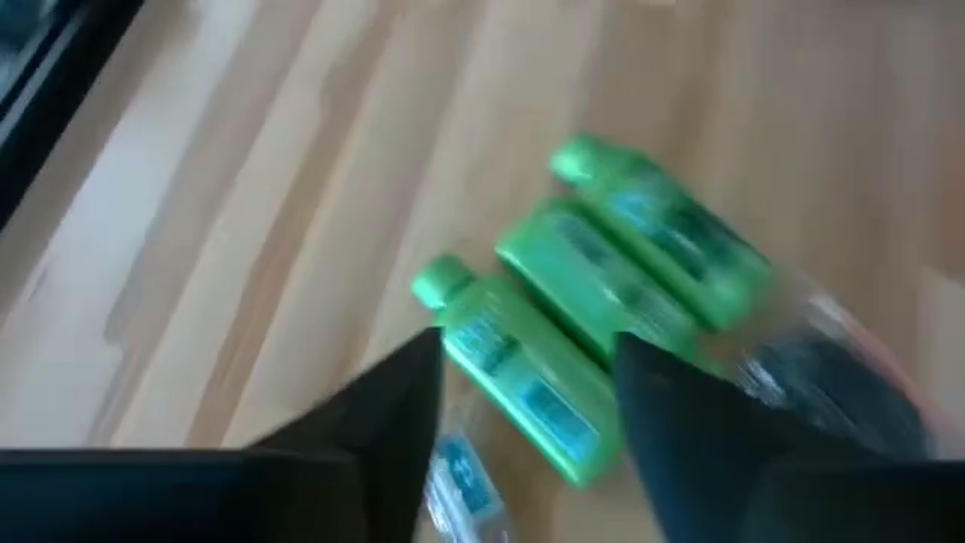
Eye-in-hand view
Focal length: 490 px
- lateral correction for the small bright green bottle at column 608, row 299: Right
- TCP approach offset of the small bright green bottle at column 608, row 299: 7.0cm
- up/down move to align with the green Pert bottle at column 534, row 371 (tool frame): 3.6cm down
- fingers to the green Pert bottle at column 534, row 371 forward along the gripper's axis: 5.5cm
